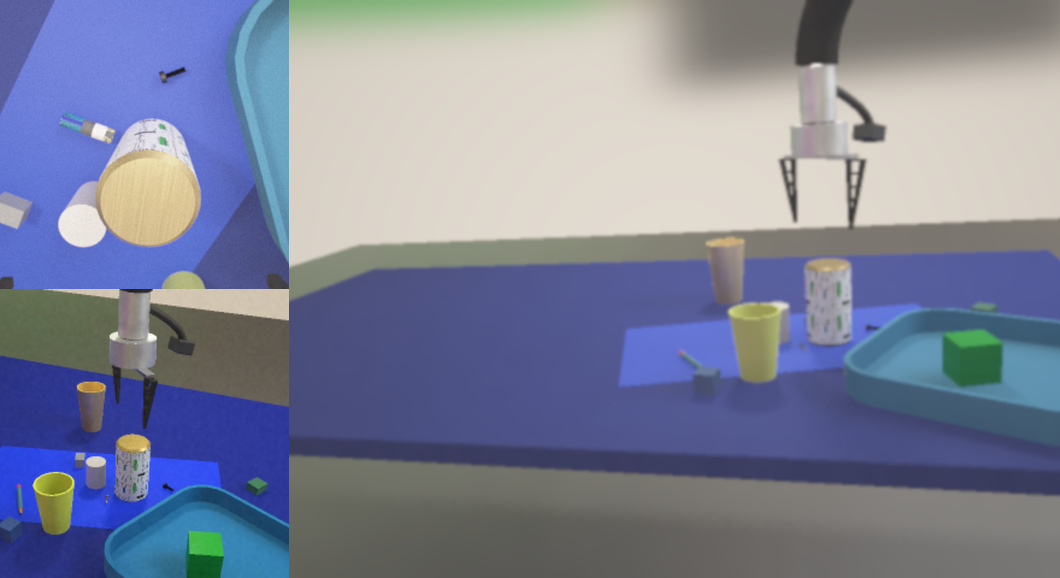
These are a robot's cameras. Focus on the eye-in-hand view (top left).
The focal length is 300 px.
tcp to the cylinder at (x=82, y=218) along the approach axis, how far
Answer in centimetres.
12.5 centimetres
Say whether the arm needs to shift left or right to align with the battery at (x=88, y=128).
left
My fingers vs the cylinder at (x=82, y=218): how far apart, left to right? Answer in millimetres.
left 61 millimetres
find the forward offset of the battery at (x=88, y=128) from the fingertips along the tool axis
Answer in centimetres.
16.5 centimetres
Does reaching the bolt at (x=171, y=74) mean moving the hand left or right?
right
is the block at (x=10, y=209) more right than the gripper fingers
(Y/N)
N
